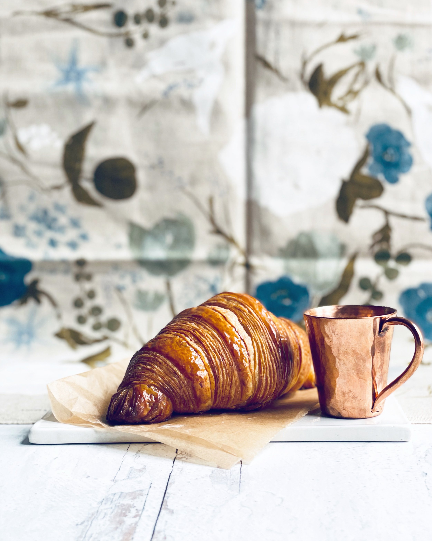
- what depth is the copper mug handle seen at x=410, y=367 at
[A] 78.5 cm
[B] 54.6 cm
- B
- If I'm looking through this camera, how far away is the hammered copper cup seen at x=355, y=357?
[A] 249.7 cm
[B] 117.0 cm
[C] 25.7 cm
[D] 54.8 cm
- D
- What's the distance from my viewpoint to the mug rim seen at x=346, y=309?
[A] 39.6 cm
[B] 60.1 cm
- B
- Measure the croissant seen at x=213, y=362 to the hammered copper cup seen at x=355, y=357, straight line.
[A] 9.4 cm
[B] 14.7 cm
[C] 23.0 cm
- A
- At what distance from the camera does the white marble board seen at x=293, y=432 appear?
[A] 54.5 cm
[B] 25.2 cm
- A
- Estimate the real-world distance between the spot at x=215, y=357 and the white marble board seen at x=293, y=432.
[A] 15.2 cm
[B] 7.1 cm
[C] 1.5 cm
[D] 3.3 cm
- B
